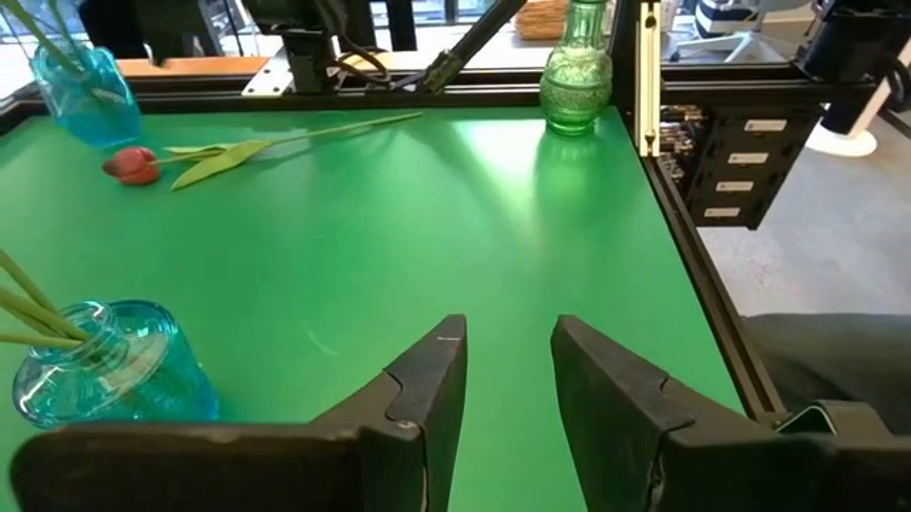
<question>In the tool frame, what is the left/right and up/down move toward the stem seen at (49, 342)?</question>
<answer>left 19.0 cm, then down 4.6 cm</answer>
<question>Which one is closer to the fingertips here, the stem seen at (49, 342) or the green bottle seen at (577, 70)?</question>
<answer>closer: the stem</answer>
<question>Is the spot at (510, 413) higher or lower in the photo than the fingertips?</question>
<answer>lower</answer>
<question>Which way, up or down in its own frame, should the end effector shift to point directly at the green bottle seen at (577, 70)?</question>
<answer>up</answer>
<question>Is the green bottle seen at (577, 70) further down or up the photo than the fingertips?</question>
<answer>up</answer>
